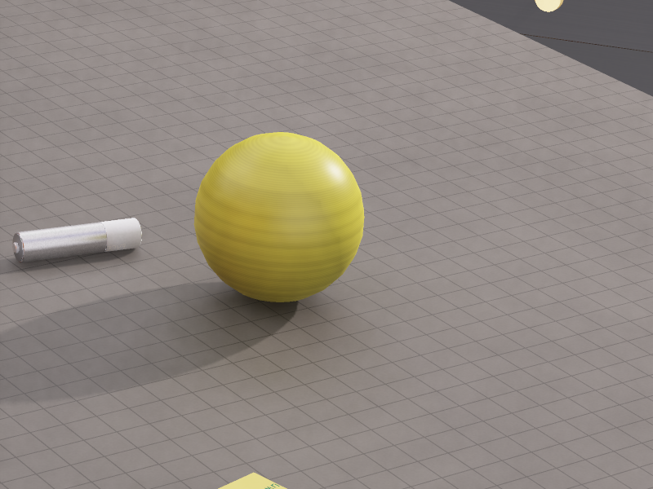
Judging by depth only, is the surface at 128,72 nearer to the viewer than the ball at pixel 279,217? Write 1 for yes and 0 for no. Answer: 0
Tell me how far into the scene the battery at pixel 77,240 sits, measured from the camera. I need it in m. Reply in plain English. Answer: The distance from the camera to the battery at pixel 77,240 is 0.921 meters.
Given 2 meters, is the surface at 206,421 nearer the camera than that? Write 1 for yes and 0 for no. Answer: 1
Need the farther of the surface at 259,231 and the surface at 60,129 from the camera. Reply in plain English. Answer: Ranking the surface at 259,231 and the surface at 60,129 by depth, the farther comes out as the surface at 60,129.
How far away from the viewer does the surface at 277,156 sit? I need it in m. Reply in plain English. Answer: Measured from the camera, the surface at 277,156 is 0.879 meters away.
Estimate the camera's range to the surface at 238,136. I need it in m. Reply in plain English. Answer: The photo places the surface at 238,136 at a depth of 1.045 meters.
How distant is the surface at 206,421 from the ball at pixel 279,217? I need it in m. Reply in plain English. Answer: In the real scene, the ball at pixel 279,217 and the surface at 206,421 are separated by 0.083 meters, point to point.
